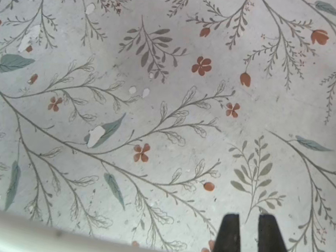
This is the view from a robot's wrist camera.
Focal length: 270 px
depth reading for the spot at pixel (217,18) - 9.3in
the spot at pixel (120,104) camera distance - 9.6in
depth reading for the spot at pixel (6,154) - 10.4in
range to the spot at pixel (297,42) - 8.1in
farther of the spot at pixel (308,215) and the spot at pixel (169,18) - The spot at pixel (169,18)
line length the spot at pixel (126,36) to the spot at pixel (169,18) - 1.7in
